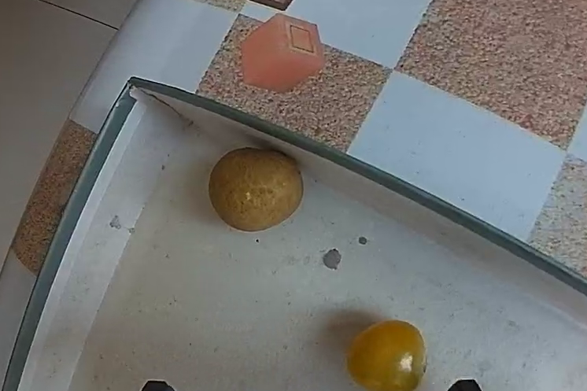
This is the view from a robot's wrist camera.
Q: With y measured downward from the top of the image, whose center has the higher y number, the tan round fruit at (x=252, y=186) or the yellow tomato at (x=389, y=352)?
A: The yellow tomato
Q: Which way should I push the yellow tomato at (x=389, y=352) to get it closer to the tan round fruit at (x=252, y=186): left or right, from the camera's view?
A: Left
